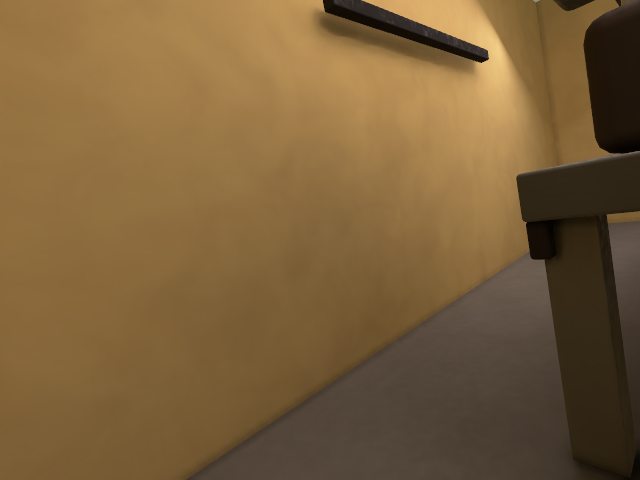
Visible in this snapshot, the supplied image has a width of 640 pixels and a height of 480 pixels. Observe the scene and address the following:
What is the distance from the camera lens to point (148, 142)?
1184 millimetres

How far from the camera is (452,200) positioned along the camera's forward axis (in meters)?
2.553

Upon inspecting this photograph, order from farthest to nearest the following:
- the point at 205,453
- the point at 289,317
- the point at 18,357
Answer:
the point at 289,317
the point at 205,453
the point at 18,357

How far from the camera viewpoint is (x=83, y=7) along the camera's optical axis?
1084mm

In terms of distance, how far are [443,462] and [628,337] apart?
1109 mm

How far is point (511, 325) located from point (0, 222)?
2.127 m

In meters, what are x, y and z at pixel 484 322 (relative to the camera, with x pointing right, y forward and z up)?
(0.915, 2.008, -0.459)

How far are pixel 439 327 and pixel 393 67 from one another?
5.113 feet

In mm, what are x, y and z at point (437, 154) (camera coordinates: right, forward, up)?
(799, 2455, 581)

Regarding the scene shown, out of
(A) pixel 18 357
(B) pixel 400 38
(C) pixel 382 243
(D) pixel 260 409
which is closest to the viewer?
(A) pixel 18 357

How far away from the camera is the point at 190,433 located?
1210 mm

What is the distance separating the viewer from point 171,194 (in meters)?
1.222

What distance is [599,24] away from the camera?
797mm

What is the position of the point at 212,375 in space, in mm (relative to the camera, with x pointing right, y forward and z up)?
(-380, 1276, -479)

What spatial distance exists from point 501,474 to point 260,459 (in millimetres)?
740

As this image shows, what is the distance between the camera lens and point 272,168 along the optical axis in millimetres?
1514

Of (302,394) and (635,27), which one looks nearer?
(635,27)

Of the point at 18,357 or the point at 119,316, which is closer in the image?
the point at 18,357

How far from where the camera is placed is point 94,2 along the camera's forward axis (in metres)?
1.105

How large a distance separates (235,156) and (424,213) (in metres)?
1.343

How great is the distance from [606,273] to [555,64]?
4520 mm

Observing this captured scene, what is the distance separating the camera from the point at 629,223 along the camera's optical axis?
3.943m

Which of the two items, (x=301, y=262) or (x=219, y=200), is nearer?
(x=219, y=200)
